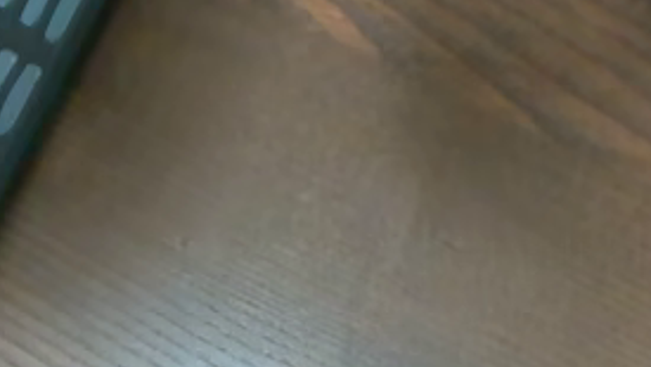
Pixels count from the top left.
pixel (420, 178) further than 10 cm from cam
yes

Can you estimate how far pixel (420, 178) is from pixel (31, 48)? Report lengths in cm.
roughly 14.9 cm

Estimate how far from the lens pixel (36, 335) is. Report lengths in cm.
roughly 31.4 cm

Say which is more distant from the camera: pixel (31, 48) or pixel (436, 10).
pixel (436, 10)

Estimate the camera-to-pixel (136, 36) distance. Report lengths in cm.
roughly 32.2 cm

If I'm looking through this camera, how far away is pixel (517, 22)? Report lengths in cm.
roughly 31.1 cm

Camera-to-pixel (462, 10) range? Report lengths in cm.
roughly 31.3 cm

